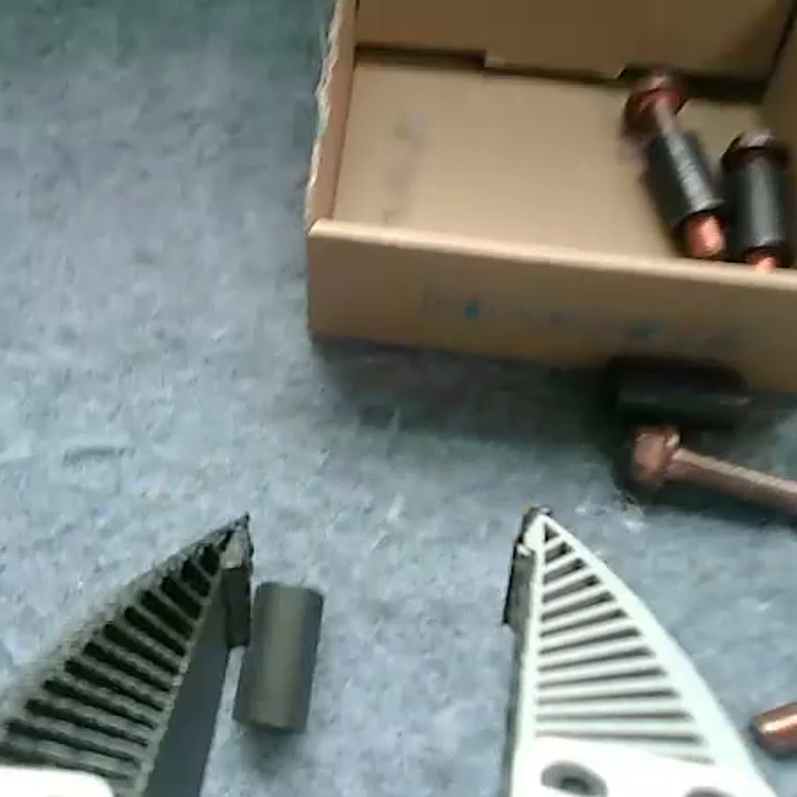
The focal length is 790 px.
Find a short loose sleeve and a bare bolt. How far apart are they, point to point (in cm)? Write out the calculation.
Short loose sleeve: at (281, 655), depth ≈ 18.8 cm
Bare bolt: at (737, 482), depth ≈ 21.0 cm
Gap across the image ≈ 12.6 cm
Depth gap = 21.0 - 18.8 = 2.2 cm
Total distance = √(gap across the image² + depth gap²) = √(12.6² + 2.2²) = 12.8 cm
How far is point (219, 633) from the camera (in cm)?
11.8
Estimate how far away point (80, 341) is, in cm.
24.8
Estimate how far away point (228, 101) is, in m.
0.297
